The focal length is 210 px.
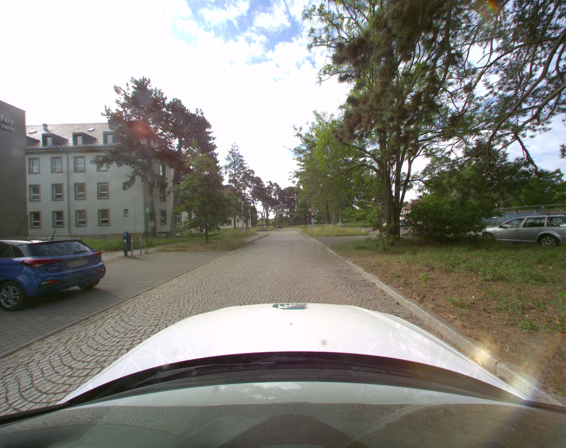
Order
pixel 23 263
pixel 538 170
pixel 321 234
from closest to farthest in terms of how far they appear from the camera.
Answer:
pixel 23 263 → pixel 538 170 → pixel 321 234

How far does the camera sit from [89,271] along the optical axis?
5477mm

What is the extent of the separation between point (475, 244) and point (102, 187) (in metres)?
39.0

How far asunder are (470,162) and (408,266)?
5873 mm

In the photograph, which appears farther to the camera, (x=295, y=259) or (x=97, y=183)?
(x=97, y=183)

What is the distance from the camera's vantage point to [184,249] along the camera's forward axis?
14357mm

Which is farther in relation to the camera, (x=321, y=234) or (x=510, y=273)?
(x=321, y=234)

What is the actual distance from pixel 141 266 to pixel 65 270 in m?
4.39

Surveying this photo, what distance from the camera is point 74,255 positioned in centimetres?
518

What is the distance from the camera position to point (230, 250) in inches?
568

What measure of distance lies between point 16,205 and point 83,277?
16782 millimetres

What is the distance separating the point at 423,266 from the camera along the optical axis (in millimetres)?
5601

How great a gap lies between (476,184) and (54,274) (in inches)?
547

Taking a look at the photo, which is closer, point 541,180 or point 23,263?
point 23,263

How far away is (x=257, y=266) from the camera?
786 centimetres

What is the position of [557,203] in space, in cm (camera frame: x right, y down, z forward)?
(1384, -96, 1083)

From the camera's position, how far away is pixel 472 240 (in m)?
9.76

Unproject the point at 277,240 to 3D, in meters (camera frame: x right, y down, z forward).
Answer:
(-0.90, 1.69, 19.95)

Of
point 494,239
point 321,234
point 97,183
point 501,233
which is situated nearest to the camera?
point 494,239

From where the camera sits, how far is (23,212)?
15.0 meters

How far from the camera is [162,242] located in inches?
756

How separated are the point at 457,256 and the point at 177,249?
586 inches

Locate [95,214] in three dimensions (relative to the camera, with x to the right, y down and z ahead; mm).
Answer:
(-24727, -1056, 27288)
